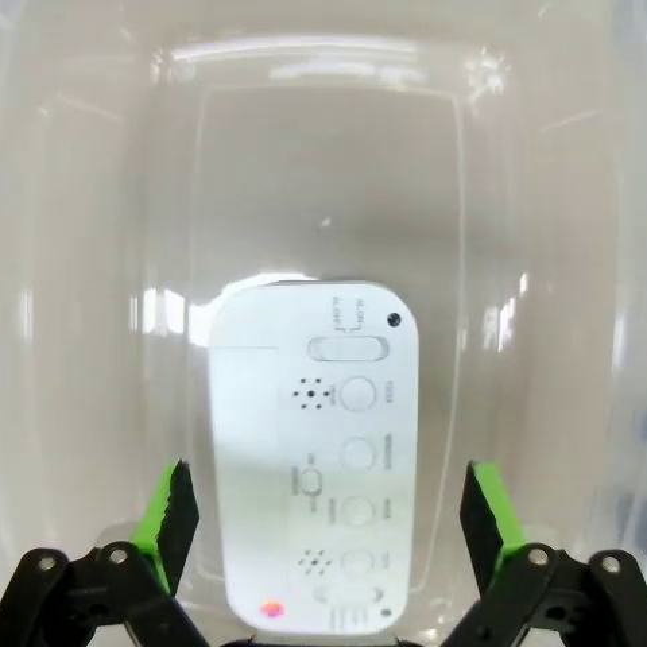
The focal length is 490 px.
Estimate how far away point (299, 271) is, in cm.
20.4
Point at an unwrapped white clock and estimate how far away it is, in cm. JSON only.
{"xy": [316, 452], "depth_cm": 15.9}
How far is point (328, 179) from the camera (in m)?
0.198
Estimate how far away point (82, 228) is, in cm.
21.0
